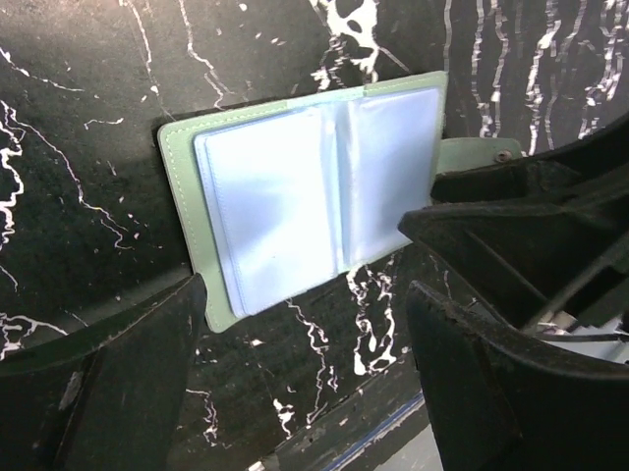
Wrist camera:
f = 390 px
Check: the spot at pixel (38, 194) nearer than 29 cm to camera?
Yes.
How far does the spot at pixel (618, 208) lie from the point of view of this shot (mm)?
Approximately 142 mm.
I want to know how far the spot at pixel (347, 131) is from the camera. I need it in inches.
Approximately 7.6 in.
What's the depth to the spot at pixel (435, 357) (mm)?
Approximately 115 mm.
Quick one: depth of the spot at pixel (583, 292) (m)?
Approximately 0.172 m.
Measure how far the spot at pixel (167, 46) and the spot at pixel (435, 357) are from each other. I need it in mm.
Approximately 142 mm.
